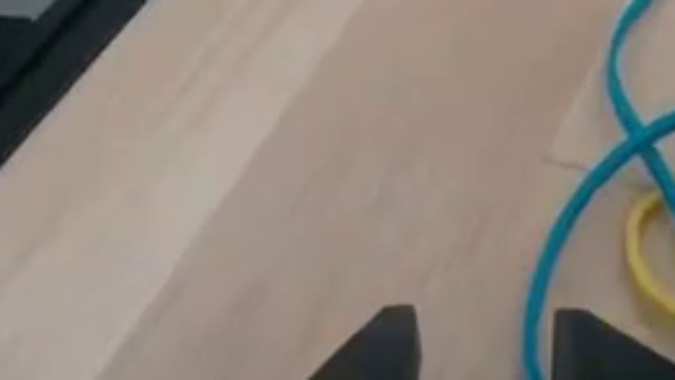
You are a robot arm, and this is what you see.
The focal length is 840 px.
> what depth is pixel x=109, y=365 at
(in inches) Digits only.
4.9
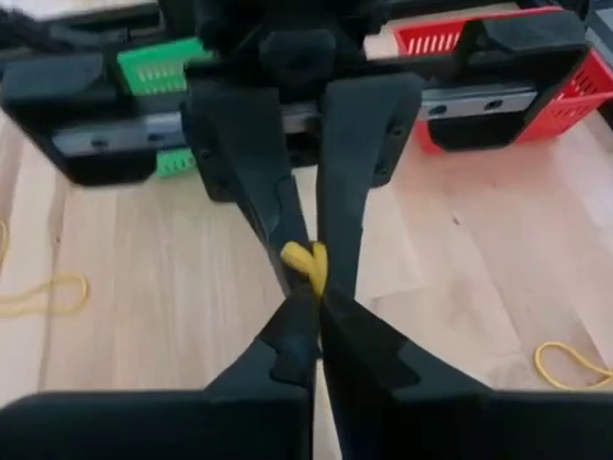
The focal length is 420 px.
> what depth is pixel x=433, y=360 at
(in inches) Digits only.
2.7
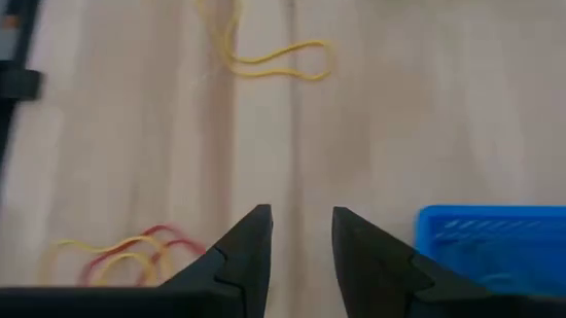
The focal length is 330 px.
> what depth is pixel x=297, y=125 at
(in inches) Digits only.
9.1
